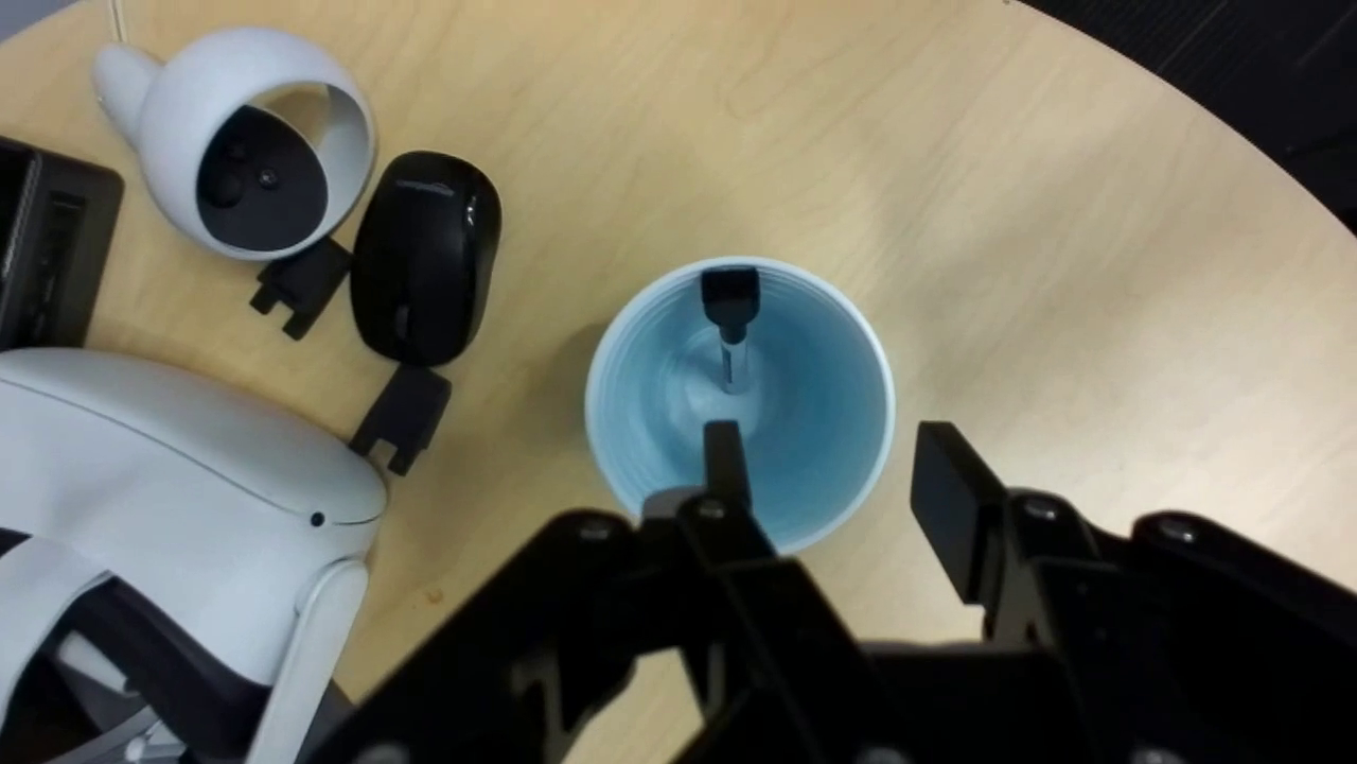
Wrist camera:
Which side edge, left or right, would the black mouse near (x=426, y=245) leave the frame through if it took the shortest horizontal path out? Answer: left
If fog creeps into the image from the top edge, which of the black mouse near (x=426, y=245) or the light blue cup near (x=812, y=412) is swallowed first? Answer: the black mouse
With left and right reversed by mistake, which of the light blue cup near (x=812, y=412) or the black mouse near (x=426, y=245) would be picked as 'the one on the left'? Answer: the light blue cup
